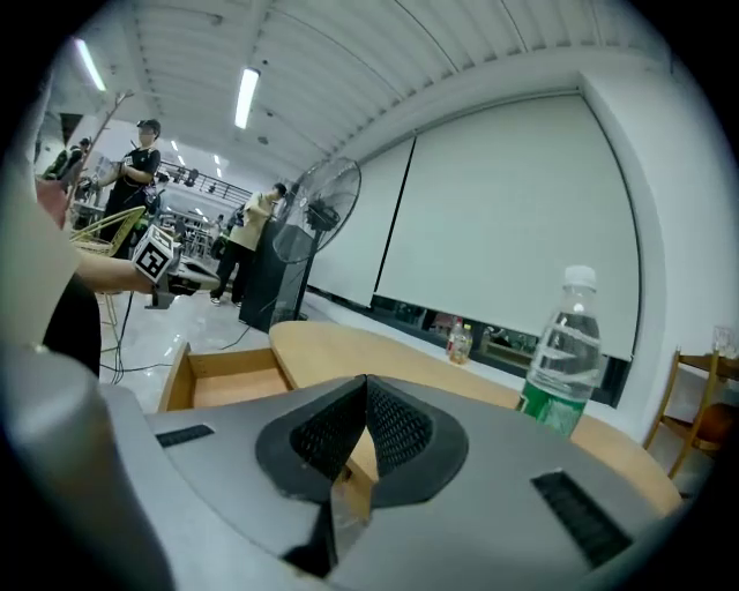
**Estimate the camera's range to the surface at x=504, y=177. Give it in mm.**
857 mm

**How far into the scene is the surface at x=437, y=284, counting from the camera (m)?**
1.119 m

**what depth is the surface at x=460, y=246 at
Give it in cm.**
104.2 cm

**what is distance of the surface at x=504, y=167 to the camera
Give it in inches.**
33.8 in

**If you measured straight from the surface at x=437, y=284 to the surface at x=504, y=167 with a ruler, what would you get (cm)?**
94.6 cm

